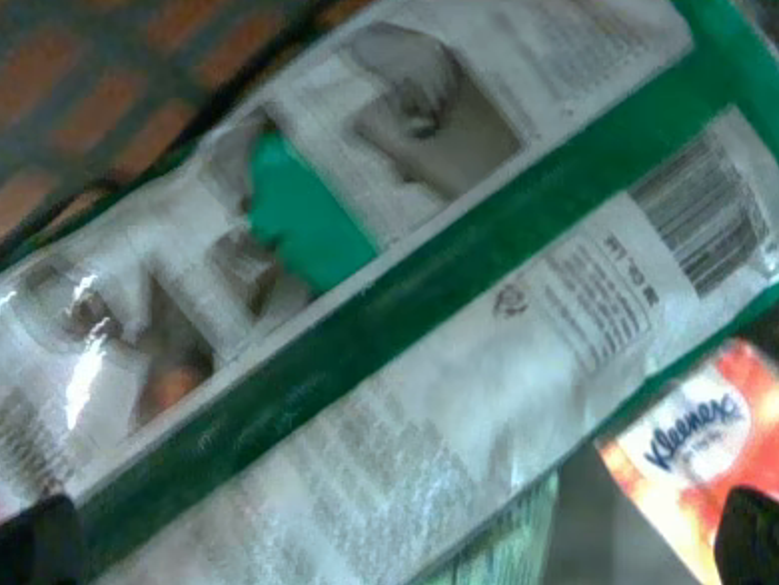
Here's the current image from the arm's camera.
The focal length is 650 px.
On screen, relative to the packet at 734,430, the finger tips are lower.
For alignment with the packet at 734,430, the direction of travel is right.
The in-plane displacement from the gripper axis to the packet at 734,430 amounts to 9.3 centimeters to the right and 4.1 centimeters down.
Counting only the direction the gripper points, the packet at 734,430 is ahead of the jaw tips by 7.7 centimeters.
